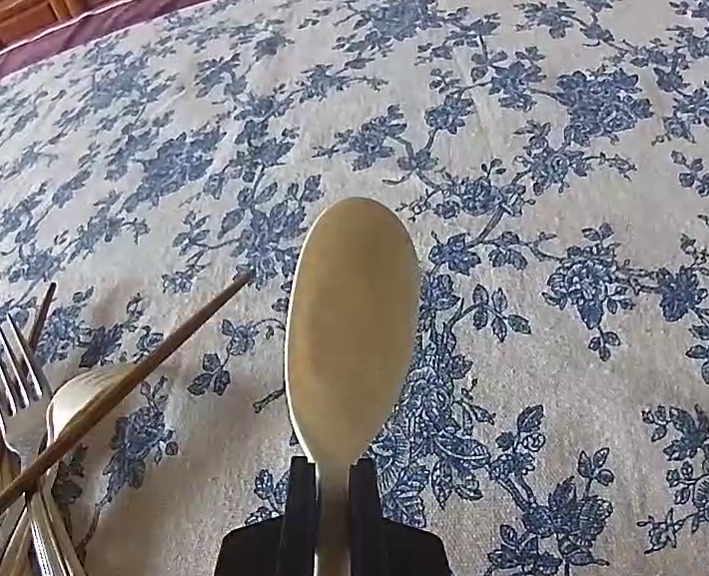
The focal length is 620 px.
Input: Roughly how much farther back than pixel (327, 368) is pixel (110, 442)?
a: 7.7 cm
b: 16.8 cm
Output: a
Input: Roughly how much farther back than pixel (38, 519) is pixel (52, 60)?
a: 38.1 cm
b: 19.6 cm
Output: a
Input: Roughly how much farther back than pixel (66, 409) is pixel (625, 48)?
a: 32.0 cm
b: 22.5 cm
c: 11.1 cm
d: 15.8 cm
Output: c
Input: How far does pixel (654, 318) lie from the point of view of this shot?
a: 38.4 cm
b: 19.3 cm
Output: b
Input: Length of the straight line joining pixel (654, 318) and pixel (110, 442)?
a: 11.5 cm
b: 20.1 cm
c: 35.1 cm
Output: b
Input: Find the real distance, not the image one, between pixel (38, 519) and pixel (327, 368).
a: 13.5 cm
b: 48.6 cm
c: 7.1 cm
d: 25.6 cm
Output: a
